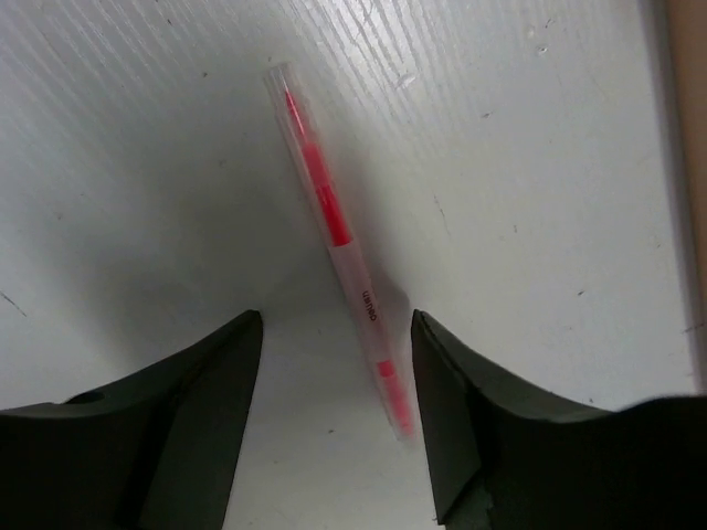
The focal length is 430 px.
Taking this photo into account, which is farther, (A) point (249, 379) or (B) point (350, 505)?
(B) point (350, 505)

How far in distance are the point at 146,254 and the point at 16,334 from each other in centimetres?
5.2

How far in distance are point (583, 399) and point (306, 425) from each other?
125 millimetres

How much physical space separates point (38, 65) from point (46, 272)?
0.06m

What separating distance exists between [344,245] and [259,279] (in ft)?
0.10

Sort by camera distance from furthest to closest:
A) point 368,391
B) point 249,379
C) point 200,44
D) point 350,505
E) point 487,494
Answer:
point 350,505
point 368,391
point 249,379
point 200,44
point 487,494

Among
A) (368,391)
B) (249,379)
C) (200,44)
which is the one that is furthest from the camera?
(368,391)

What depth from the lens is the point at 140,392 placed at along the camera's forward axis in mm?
78

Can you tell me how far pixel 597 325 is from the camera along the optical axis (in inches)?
6.88

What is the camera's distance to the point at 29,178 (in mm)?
117

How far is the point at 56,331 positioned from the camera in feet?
0.46

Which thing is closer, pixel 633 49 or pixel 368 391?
pixel 633 49

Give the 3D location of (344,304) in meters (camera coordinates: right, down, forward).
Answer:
(-0.003, 0.011, 0.151)

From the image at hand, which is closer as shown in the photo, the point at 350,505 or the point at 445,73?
the point at 445,73

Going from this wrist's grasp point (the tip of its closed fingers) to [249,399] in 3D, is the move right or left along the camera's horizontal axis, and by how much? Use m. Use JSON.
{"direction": "left", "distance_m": 0.026}

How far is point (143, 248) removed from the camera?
0.430ft

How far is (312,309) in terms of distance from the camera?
0.493ft

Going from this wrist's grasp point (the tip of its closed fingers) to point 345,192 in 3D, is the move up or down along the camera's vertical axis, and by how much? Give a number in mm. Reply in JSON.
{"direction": "up", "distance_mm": 41}

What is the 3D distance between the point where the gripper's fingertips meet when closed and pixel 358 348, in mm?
19

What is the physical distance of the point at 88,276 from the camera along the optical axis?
132 millimetres

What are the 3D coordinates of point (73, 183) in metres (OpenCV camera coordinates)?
(-0.078, -0.024, 0.119)

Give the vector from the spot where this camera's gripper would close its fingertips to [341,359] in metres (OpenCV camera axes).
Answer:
(0.002, 0.016, 0.013)

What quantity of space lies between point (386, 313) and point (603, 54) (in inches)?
4.12

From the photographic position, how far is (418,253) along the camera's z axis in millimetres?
147

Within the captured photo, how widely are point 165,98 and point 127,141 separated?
1.6 centimetres

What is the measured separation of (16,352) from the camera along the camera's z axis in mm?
140

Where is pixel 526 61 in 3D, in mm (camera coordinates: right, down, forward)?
(50, -60, 123)
